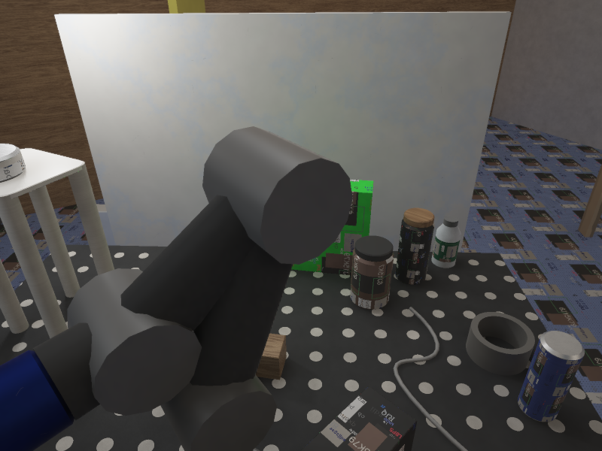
### Does the jar at (415,246) lie beyond 41 centimetres of the camera? (Y/N)
Y

### The jar at (415,246) and the point at (525,349): distance? Don't use digits.
twenty-six centimetres

### how far is the point at (59,327) from the point at (378,247) in real life
Don't use digits.
fifty-six centimetres

### In this picture, how far from the camera is the point at (378,247)? Don't use digits.
seventy-nine centimetres

### what is distance of the point at (525,349) to the camera
Don't use digits.
sixty-eight centimetres

### How far is the point at (376,288) away from the point at (483,248)? Don't use digits.
one hundred eighty-six centimetres

### Does the point at (59,327) lie beyond 100 centimetres of the camera? (Y/N)
N

